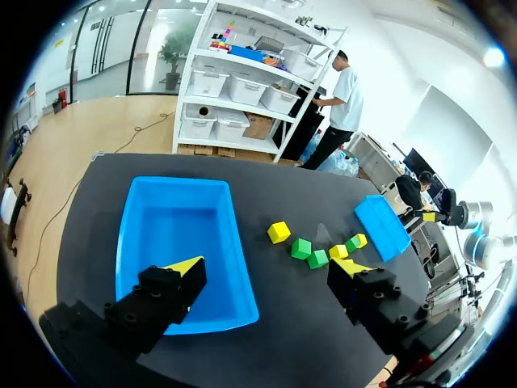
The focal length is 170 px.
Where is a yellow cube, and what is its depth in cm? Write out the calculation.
Position in the image: (279, 232)
Edges: (274, 223), (283, 241)
Apparent size = sqrt((283 - 274)^2 + (241 - 223)^2) = 20 px
Real size ≈ 4.0 cm
Distance from the camera = focal length * real size / apparent size = 170 * 4.0 / 20 = 34.0 cm
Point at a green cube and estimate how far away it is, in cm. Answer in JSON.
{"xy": [318, 259], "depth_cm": 31.1}
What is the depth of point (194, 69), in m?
0.982
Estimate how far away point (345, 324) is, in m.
0.253
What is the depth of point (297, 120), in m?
1.546
